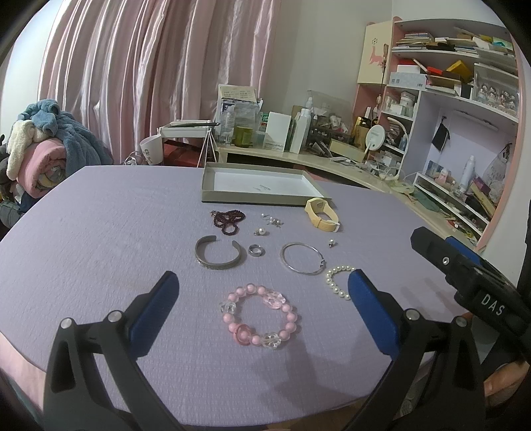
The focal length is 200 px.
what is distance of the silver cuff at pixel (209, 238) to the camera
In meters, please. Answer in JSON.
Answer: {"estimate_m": 0.305}
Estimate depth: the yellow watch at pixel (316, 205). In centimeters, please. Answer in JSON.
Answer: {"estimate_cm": 42.5}
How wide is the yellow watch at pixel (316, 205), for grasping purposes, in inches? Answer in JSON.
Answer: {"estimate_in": 3.3}
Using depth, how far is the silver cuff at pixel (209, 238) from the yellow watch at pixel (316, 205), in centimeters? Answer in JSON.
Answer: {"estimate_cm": 23.6}
